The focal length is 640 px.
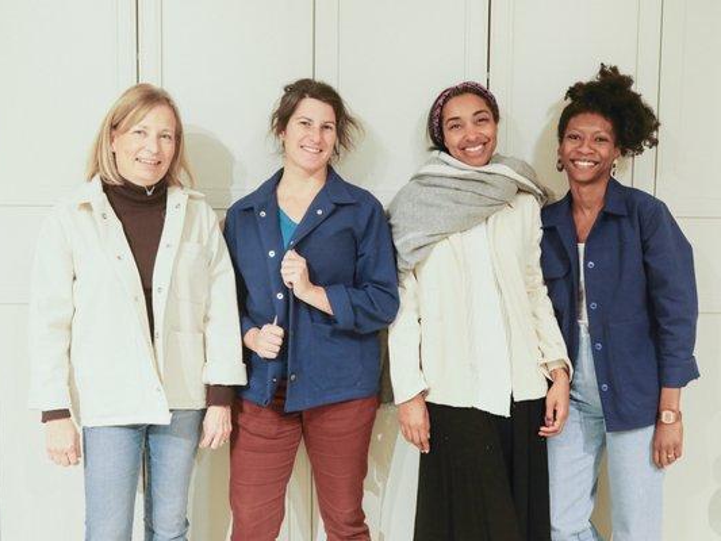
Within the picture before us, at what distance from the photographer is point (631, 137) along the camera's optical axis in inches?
70.7

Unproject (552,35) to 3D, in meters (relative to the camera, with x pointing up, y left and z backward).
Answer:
(0.74, -0.61, -2.03)

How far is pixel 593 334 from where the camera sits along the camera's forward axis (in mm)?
1741

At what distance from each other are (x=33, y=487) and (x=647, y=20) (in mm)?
2409

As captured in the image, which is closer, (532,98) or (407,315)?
(407,315)

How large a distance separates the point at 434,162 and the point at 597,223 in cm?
48

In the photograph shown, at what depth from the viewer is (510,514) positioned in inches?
64.5

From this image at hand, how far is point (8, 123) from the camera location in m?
1.91

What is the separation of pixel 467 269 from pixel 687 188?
902 millimetres

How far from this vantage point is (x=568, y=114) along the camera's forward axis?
1.85 meters

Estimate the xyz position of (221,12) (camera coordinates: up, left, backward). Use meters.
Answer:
(0.78, 0.42, -1.94)

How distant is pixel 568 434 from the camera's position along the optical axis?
1.83 meters

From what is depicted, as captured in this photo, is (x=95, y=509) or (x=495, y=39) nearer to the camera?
(x=95, y=509)

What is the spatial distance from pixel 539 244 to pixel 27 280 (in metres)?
1.50

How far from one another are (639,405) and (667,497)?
637 millimetres

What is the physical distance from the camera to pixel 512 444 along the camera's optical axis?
1694 mm

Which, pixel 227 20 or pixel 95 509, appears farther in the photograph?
pixel 227 20

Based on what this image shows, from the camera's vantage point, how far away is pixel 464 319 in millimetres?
1696

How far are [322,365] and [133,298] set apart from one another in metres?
0.50

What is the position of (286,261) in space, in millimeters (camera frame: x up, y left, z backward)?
(22, 187, -1622)

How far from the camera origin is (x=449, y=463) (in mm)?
1681
